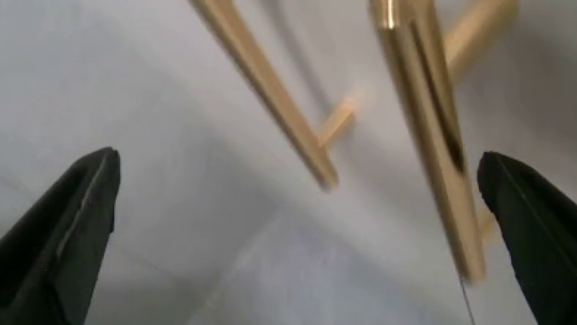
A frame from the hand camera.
<question>The spot at [128, 204] — depth (metres)?</question>
<answer>~0.671 m</answer>
<question>What depth does the camera see the spot at [153, 76] at (metres)?</question>
<answer>~0.606 m</answer>
<question>Let me know the depth of the spot at [113, 79]. Use metres.</question>
<answer>~0.574 m</answer>
